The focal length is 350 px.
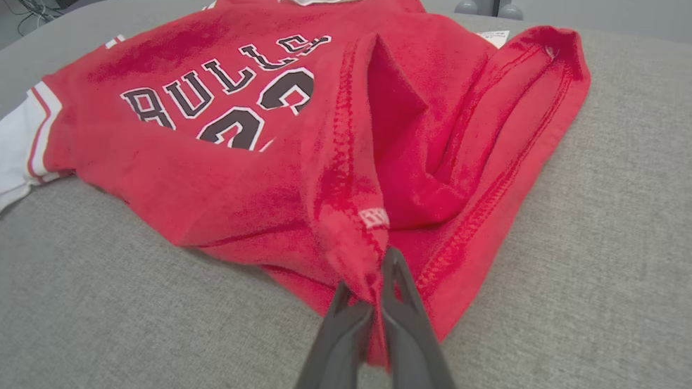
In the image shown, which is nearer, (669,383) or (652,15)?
(669,383)

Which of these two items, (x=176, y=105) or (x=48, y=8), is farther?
(x=48, y=8)

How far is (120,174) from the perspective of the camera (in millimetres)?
201

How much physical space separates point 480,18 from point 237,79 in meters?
0.213

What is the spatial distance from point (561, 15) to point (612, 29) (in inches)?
2.97

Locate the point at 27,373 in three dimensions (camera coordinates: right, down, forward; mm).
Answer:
(-149, 84, 158)

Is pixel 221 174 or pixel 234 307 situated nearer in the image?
pixel 234 307

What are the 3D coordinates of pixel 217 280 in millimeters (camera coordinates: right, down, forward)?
(-60, 40, 162)

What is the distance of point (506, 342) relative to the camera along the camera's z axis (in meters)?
0.120

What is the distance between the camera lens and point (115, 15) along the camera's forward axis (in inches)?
18.10

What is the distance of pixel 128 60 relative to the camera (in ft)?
0.923

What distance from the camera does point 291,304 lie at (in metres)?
0.147

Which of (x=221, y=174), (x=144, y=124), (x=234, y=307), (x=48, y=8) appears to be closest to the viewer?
(x=234, y=307)

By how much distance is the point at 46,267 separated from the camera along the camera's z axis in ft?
0.632

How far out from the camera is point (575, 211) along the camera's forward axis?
0.493 ft

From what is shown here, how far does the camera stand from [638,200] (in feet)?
0.488

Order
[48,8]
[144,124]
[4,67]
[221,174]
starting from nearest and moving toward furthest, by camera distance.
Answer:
[221,174] → [144,124] → [4,67] → [48,8]

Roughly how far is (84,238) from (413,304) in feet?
0.662

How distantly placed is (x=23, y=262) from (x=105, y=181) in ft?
0.213

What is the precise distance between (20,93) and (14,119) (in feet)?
0.309

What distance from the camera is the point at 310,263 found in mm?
133

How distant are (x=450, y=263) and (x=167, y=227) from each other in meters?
0.142

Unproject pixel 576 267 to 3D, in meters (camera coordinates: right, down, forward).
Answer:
(0.095, 0.030, 0.133)
